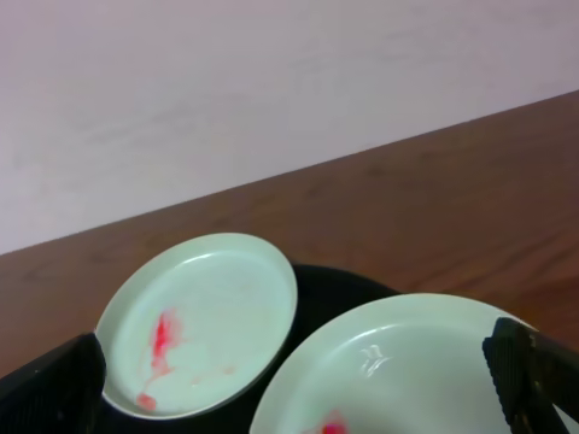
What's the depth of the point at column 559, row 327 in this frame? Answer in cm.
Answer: 26.9 centimeters
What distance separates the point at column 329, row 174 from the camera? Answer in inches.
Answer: 22.5 inches
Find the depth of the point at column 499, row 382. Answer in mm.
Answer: 91 millimeters
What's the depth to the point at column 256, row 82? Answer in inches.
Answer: 21.4 inches
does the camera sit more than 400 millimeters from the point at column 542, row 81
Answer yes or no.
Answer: yes
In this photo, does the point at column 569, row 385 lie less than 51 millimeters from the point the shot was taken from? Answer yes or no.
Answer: no
